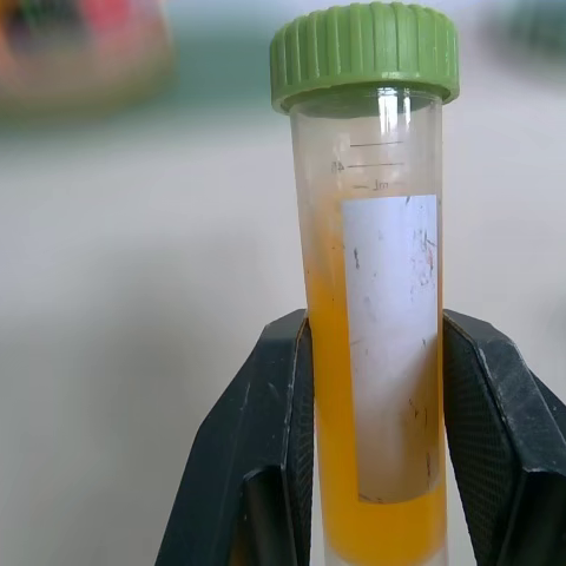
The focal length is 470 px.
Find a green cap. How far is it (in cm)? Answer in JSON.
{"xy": [356, 44], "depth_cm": 7.1}
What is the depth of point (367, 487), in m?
0.09
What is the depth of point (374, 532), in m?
0.09
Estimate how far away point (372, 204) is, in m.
0.08
